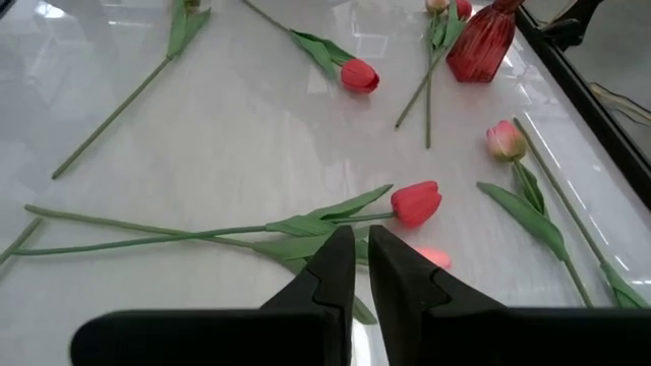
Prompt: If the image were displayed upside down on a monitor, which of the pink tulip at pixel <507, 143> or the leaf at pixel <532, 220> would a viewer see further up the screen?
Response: the leaf

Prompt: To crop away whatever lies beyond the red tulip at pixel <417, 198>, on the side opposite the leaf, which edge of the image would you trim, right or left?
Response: left

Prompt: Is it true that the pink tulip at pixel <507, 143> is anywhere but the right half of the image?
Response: no

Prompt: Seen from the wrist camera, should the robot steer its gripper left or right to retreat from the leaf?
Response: left

